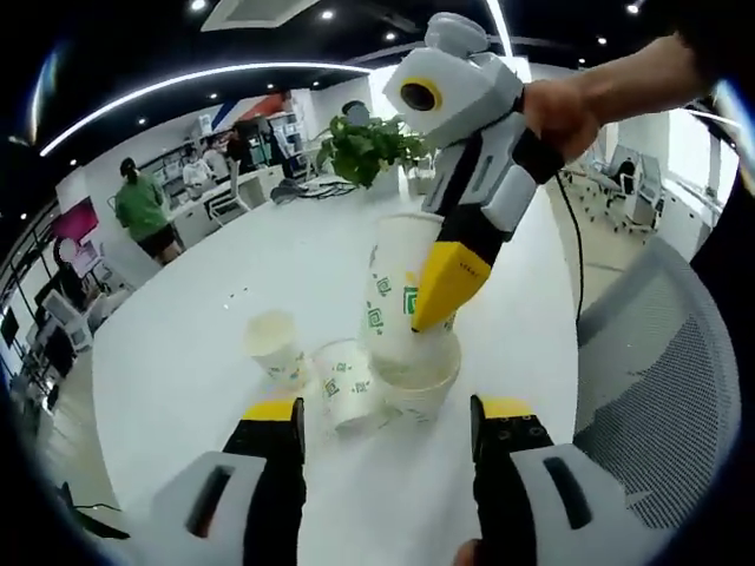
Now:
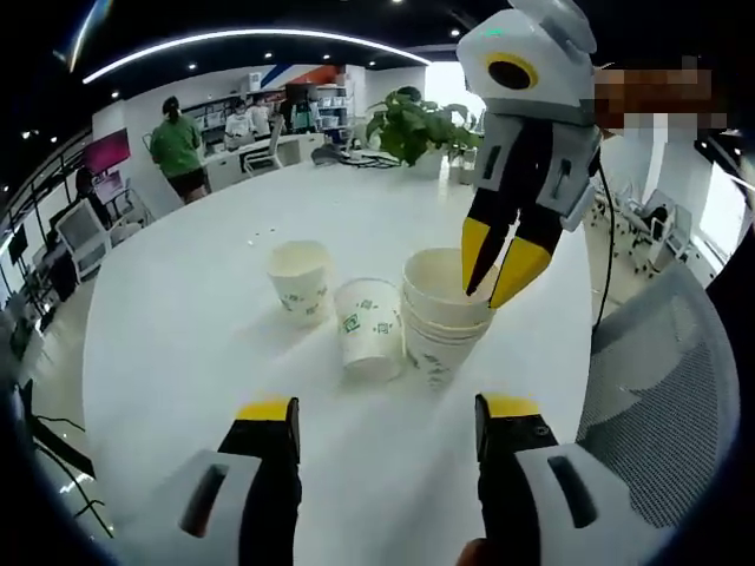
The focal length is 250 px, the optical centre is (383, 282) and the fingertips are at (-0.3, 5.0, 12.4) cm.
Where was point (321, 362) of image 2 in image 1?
[315, 422]
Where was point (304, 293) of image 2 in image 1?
[284, 363]
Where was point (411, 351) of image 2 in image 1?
[392, 402]
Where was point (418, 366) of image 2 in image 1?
[402, 413]
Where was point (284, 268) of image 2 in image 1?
[260, 344]
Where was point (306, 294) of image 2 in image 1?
[285, 364]
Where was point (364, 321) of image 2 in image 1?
[343, 384]
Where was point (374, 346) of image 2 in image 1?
[357, 405]
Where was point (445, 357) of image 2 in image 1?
[424, 407]
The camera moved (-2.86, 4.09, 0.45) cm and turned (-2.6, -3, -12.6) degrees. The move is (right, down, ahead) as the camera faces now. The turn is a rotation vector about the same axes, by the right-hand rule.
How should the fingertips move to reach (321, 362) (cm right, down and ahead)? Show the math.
Same point in image 1: (315, 422)
Lens distortion: too large to triangulate
Depth by eye: about 24.8 cm
Right of the camera: about -6.6 cm
Down from the camera: about 8.4 cm
Offset = (right, down, depth) - fingertips = (-6.6, 8.4, 24.8) - (-0.3, 5.0, 12.4) = (-6.3, 3.4, 12.4) cm
Between the fingers? no
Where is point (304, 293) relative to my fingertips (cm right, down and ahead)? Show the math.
Same point in image 1: (284, 363)
Lens distortion: too large to triangulate
Depth by eye: about 24.8 cm
Right of the camera: about -8.1 cm
Down from the camera: about 1.1 cm
Offset = (right, down, depth) - fingertips = (-8.1, 1.1, 24.8) - (-0.3, 5.0, 12.4) = (-7.8, -3.9, 12.4) cm
Between the fingers? no
